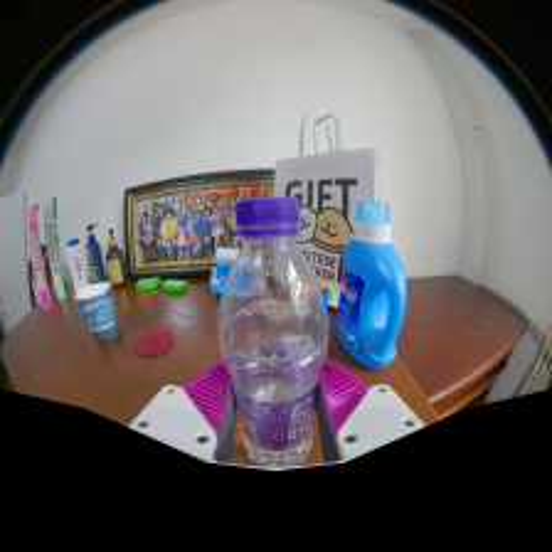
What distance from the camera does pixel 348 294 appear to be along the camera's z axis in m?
0.322

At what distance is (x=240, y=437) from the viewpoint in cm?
18.7

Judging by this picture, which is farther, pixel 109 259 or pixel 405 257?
pixel 405 257

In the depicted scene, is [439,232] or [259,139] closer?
[259,139]

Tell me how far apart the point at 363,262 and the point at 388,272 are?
0.041m

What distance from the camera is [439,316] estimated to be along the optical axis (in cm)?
45.5

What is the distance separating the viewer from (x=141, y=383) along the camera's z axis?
24.5 cm

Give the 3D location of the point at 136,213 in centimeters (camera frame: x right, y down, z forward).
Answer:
(-51.5, -22.6, 64.1)

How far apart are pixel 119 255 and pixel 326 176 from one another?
0.687 metres

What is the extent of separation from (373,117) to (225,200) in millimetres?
700

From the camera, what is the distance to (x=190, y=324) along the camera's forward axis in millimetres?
422

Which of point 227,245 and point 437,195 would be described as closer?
point 227,245

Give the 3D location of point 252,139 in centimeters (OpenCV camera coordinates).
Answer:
(-8.8, -48.3, 65.4)

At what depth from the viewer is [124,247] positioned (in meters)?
0.710

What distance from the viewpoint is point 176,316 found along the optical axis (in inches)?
17.52

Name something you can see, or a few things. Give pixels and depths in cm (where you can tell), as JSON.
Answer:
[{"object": "small clear cup", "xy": [99, 311]}, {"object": "white gift bag", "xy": [324, 193], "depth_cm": 43.0}, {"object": "blue detergent bottle", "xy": [370, 289], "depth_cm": 27.6}, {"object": "wooden table", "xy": [149, 370], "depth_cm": 27.4}, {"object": "clear plastic water bottle", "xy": [272, 321]}]

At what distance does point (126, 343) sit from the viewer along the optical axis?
33.1 cm

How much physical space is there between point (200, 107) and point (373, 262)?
0.819 m
